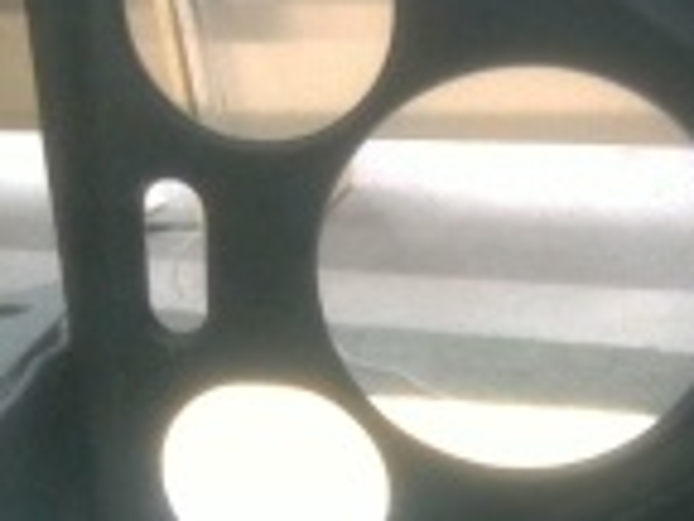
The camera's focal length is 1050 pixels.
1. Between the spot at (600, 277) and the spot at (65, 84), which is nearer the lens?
the spot at (65, 84)
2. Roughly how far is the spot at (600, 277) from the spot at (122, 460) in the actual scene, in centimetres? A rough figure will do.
192 cm
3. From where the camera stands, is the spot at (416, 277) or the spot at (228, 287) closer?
the spot at (228, 287)
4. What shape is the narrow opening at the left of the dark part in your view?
It is an upright slot with rounded ends.
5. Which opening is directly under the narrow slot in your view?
The bright, glaring round one
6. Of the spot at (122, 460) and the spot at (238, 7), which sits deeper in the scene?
the spot at (238, 7)
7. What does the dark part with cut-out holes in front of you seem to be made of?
Dark plastic or metal
